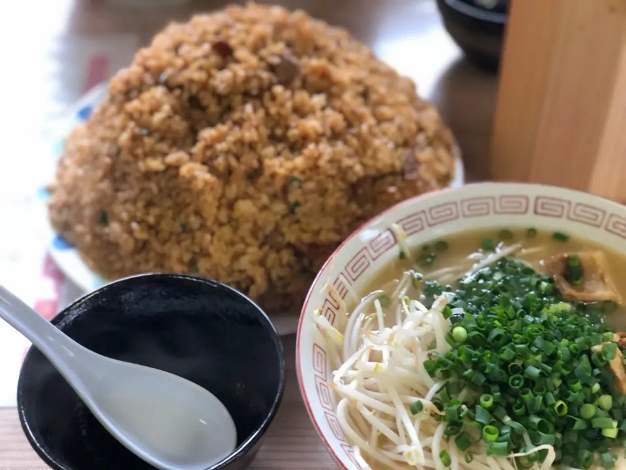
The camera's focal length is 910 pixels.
Q1. Could you estimate how far the piece of chashu at (590, 277) is from the camera?
A1. 0.471 meters from the camera.

Q2. Could you estimate how far the fried rice mound is from the camera?
A2. 0.525 meters from the camera.

Q3. Could you estimate how far the surface at (424, 273) is from the camera?
A3. 0.482 meters from the camera.

Q4. Could you estimate how far the surface at (578, 109) is from the camera?
A4. 0.521 meters from the camera.

Q5. Could you estimate how far the surface at (493, 43) is from the camera?
A5. 0.678 meters from the camera.

